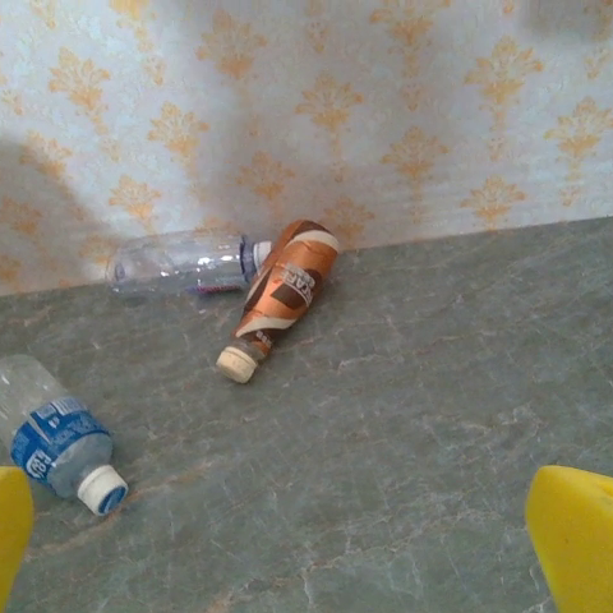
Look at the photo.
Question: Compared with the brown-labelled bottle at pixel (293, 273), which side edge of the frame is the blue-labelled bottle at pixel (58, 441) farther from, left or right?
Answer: Right.

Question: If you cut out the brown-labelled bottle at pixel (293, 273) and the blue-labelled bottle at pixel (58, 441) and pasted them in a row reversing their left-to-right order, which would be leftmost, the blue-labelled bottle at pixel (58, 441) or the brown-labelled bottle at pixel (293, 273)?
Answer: The brown-labelled bottle.

